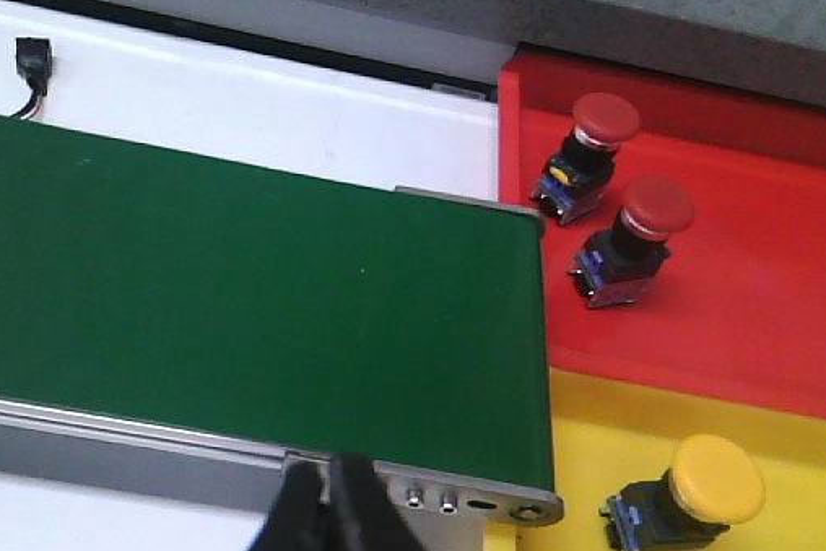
width of the red button at pixel x=607, y=117 in m?
=> 0.037 m.
What's the z-distance of the red tray from the camera in m?
=> 0.478 m.
